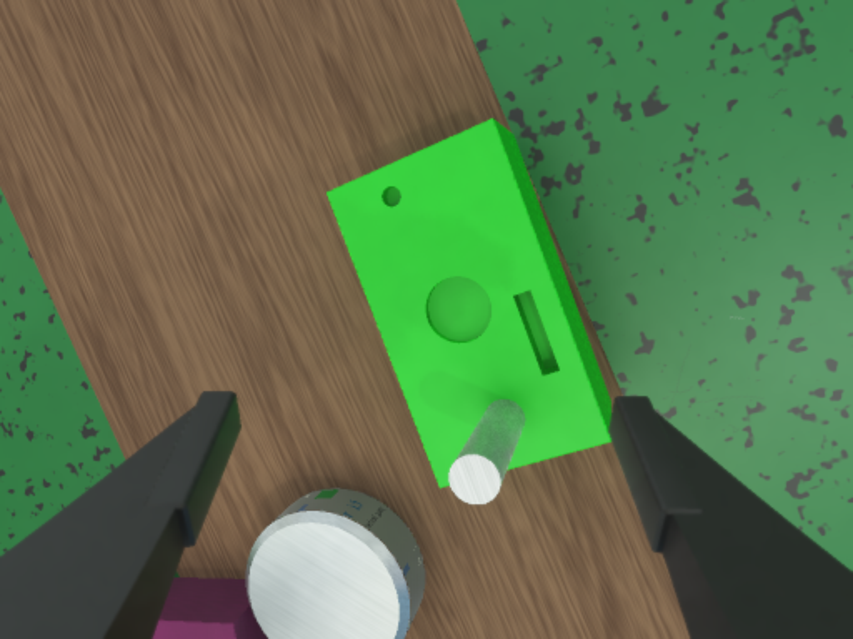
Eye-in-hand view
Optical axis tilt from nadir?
approx. 18°
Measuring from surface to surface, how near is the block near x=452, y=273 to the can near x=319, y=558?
approx. 52 millimetres
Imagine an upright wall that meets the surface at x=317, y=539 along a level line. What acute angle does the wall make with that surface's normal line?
approx. 0°
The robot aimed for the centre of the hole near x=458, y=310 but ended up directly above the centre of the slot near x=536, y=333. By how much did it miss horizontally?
approx. 31 millimetres
